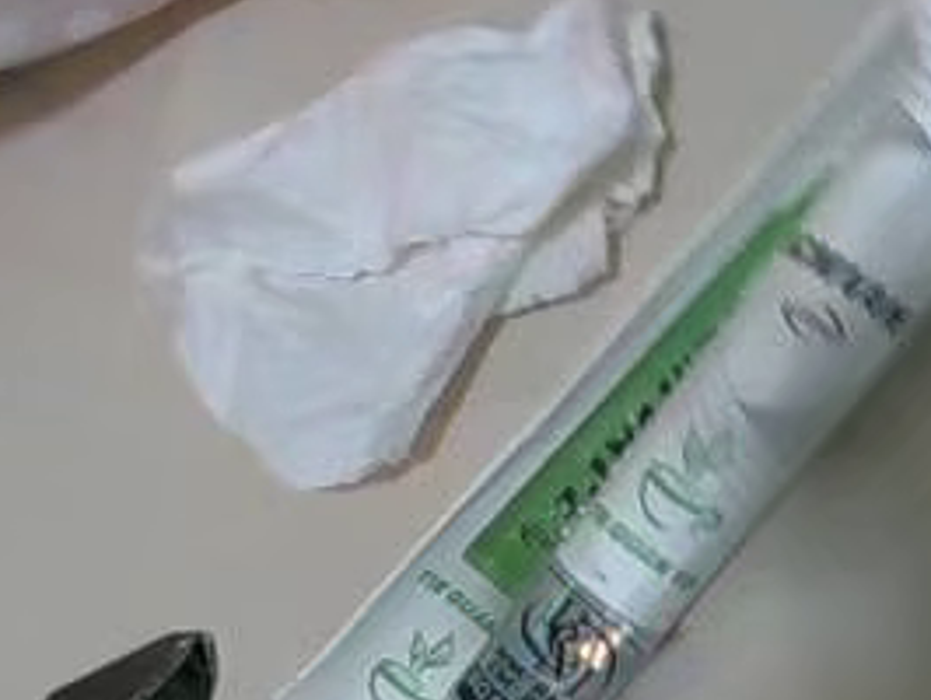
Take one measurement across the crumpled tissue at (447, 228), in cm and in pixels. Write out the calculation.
Real size: about 8.1 cm
Edge pixels: (188, 373), (662, 109)
Size in pixels = sqrt((662 - 188)^2 + (373 - 109)^2) = 543 px
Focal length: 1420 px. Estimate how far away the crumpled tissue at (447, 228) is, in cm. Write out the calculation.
Distance = focal length * real size / size in pixels = 1420 * 8.1 / 543 = 21.2 cm
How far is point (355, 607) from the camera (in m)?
0.204
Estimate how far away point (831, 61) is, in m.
0.194
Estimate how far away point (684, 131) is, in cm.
20.5
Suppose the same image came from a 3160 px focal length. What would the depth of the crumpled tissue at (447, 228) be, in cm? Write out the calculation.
Distance = focal length * real size / size in pixels = 3160 * 8.1 / 543 = 47.1 cm
